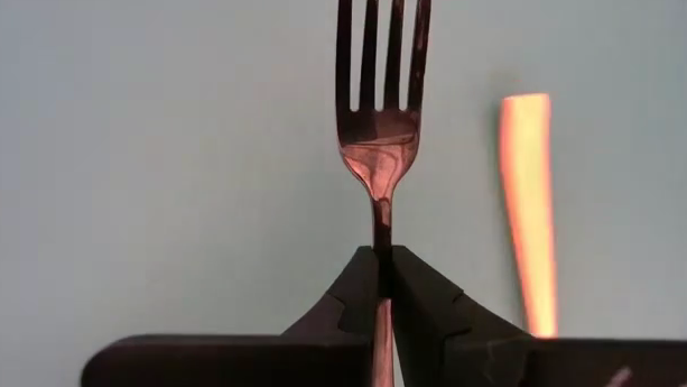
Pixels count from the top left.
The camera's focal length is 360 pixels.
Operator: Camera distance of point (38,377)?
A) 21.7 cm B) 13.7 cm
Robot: B)
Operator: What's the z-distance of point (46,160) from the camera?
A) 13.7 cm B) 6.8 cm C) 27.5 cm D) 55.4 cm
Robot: A)
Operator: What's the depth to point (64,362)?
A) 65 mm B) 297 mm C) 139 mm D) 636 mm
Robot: C)
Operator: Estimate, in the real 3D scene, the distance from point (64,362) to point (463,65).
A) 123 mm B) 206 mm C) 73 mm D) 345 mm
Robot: B)
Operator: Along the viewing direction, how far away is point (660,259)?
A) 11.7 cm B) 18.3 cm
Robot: B)
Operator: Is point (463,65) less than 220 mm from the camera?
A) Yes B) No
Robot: A)
